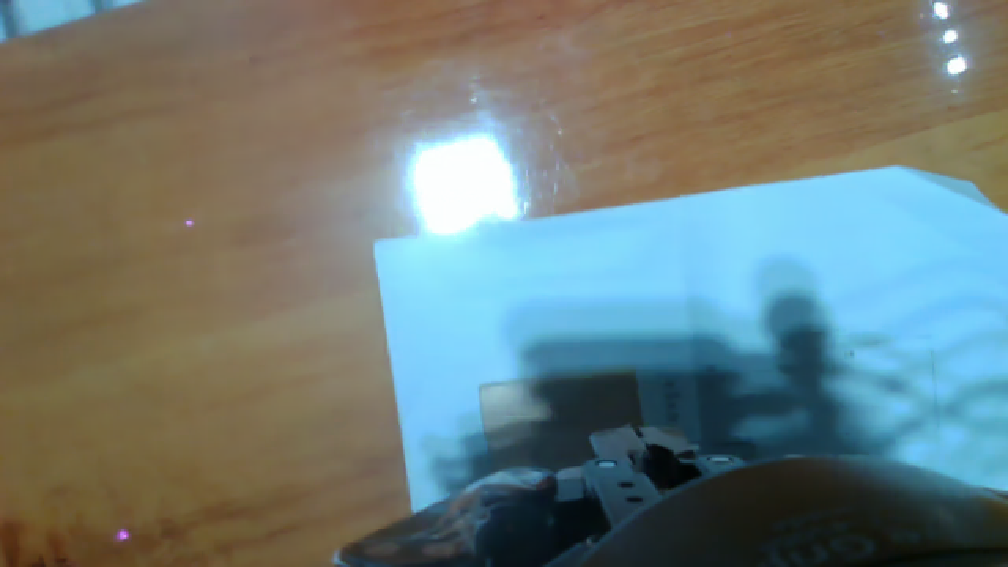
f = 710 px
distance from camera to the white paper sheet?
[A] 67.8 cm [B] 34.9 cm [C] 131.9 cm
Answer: B
